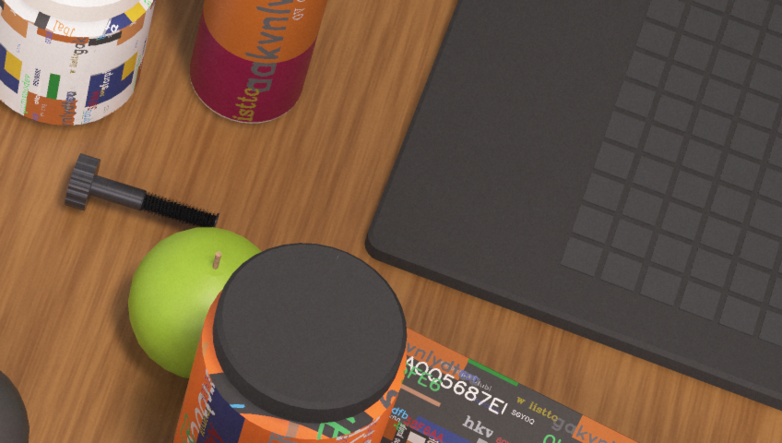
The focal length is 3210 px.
lens-to-bolt at (127,196) distance = 1.42 metres
the surface at (220,169) observed depth = 1.45 metres
sensor-to-surface at (92,265) distance = 1.41 metres
the surface at (289,389) depth value = 1.22 metres
the jar at (297,353) depth = 1.23 metres
the surface at (309,57) depth (from camera) = 1.45 metres
the surface at (639,353) z-depth = 1.43 metres
the surface at (683,431) depth estimate = 1.42 metres
